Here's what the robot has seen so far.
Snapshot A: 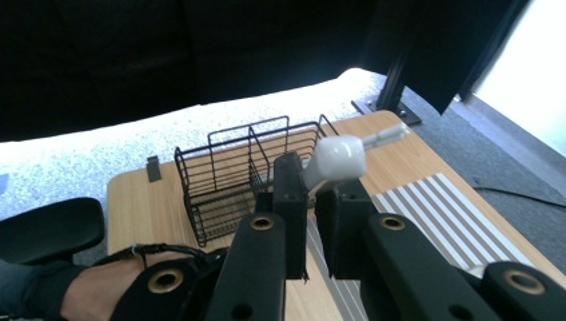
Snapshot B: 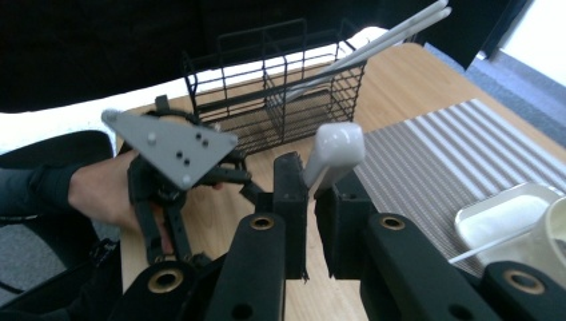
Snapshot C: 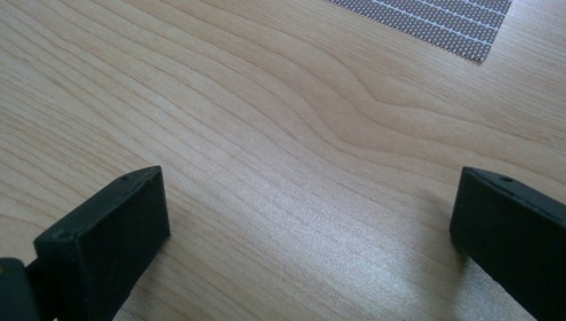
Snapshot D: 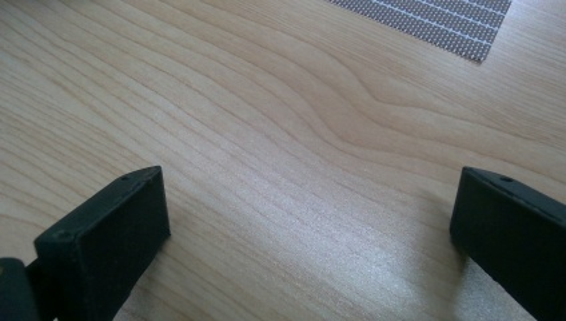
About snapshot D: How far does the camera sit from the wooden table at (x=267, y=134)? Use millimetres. 113 millimetres.
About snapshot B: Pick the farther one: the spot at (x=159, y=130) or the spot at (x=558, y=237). The spot at (x=558, y=237).
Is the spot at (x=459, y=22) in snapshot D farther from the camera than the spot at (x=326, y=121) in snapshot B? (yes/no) No.
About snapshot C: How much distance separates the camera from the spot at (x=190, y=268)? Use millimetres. 91 millimetres.
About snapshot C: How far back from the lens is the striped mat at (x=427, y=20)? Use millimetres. 140 millimetres.
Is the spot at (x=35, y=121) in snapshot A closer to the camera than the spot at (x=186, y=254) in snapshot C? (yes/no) No.
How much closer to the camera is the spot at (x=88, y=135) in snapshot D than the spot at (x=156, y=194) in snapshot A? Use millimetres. 365 millimetres.
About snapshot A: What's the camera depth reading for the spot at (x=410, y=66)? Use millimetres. 1436 millimetres.
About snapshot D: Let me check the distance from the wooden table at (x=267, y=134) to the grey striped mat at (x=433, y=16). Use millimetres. 105 millimetres.
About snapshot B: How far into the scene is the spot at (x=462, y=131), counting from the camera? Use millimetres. 435 millimetres.
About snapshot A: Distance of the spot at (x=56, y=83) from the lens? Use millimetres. 1008 millimetres.
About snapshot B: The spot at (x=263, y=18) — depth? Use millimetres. 1193 millimetres.
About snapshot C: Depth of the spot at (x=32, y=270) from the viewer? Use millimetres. 51 millimetres.
